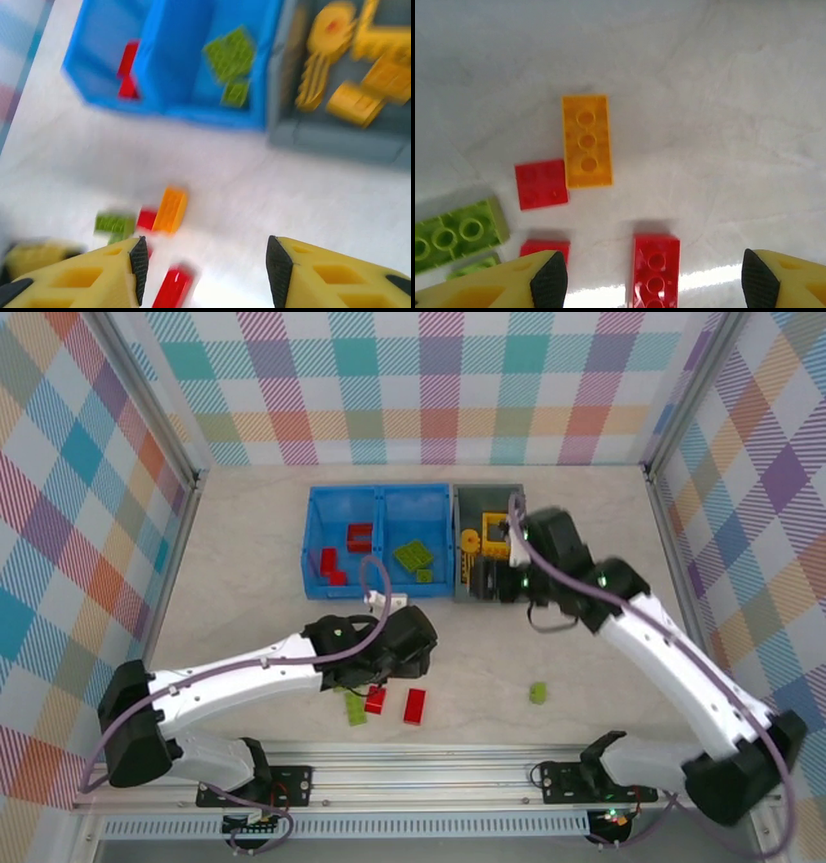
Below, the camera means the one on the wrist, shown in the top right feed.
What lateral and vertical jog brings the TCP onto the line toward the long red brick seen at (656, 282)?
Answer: 0.3 centimeters to the right, 10.5 centimeters down
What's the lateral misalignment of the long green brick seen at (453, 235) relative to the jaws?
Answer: 12.7 centimeters to the left
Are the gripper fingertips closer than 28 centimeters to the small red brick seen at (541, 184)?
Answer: yes
